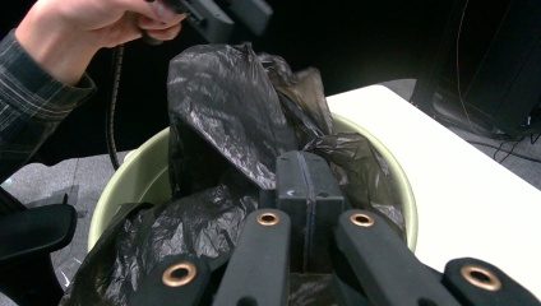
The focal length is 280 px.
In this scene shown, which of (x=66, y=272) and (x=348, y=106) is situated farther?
(x=66, y=272)

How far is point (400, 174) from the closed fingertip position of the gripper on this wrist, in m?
0.119

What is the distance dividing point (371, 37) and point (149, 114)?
41.19 inches

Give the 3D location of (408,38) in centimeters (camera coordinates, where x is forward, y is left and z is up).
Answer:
(133.3, -67.1, 55.2)

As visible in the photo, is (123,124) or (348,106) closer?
(348,106)

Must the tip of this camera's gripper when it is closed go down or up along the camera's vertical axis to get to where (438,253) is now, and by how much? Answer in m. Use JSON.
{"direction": "down", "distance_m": 0.121}

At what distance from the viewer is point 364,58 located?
130.8 centimetres

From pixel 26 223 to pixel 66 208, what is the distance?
54 mm

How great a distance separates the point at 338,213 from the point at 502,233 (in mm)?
419

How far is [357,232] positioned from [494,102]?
1726 mm

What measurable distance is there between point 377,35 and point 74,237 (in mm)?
1597

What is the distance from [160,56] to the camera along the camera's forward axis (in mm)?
1044

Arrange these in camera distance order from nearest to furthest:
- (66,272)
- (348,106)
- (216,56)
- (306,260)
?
1. (306,260)
2. (216,56)
3. (348,106)
4. (66,272)

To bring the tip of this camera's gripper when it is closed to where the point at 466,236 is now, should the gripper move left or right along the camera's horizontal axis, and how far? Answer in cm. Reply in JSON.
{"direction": "right", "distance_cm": 25.2}

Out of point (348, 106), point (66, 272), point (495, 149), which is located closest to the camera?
point (348, 106)

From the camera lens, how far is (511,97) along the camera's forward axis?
131.1cm

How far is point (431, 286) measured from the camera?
47 mm

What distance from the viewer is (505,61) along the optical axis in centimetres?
126.2

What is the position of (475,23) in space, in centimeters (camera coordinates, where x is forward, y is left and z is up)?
(127.5, -95.1, 60.0)

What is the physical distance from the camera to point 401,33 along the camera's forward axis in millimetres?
1299

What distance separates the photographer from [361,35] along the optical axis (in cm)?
122.9

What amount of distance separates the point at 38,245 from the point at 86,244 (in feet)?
3.059

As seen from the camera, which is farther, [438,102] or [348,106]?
[438,102]

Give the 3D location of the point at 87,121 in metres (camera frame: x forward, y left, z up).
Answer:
(1.143, 0.758, 0.129)

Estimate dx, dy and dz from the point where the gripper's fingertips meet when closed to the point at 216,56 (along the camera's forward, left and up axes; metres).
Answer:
(0.090, 0.048, 0.077)

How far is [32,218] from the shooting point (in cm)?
42.7

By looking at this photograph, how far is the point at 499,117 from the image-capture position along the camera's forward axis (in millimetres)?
1387
